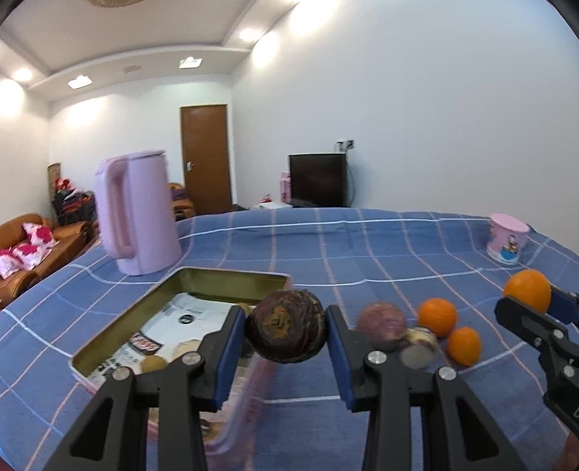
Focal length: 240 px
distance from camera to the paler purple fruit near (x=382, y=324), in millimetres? Roughly 187 mm.
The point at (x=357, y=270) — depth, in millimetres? Roughly 366 mm from the viewpoint.
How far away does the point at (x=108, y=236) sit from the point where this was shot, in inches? Looks like 11.3 in.
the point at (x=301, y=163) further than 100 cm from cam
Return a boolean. true
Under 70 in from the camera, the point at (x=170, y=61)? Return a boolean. false
